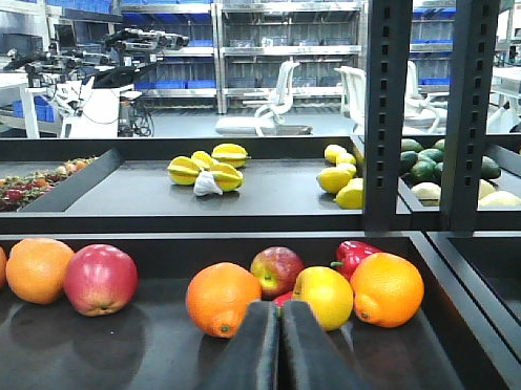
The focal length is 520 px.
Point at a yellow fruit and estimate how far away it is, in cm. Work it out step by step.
Location: (182, 169)
Edge pixels: (173, 180), (193, 161)
Apparent size = √((193 − 173)² + (180 − 161)²) = 28 px
Actual size ≈ 7.0 cm
Depth = focal length × actual size / apparent size = 520 × 7.0 / 28 = 130.0 cm
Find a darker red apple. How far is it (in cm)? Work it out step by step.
Location: (101, 276)
Edge pixels: (101, 244), (101, 315)
Apparent size = 315 − 244 = 71 px
Actual size ≈ 9.4 cm
Depth = focal length × actual size / apparent size = 520 × 9.4 / 71 = 68.8 cm
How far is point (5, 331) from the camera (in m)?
0.69
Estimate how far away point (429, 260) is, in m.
0.72
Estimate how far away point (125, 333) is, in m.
0.68
